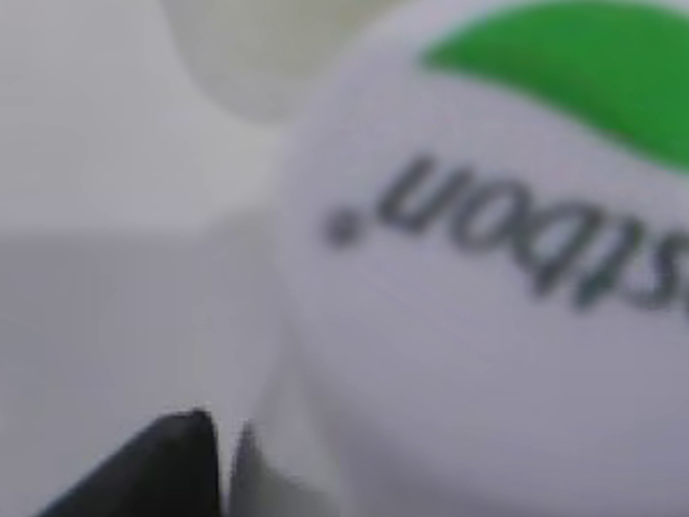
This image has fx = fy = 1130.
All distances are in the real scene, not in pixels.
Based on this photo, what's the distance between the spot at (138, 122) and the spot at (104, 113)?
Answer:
0.8 cm
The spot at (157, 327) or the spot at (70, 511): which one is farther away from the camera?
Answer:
the spot at (157, 327)
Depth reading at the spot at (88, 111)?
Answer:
25.8 cm
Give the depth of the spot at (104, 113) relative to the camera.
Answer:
25.7 cm
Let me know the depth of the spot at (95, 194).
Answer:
24.9 cm
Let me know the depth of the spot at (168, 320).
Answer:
23.6 cm
